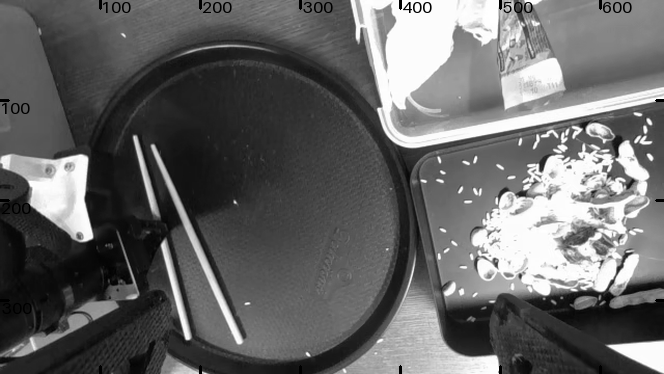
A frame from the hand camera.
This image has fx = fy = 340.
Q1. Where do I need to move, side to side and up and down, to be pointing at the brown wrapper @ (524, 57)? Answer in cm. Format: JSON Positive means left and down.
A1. {"left_cm": -12.6, "down_cm": -5.7}

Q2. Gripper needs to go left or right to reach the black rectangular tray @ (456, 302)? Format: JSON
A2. {"estimate": "right"}

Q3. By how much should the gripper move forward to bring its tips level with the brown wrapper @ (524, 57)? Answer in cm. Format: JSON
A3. {"estimate_cm": 16.1}

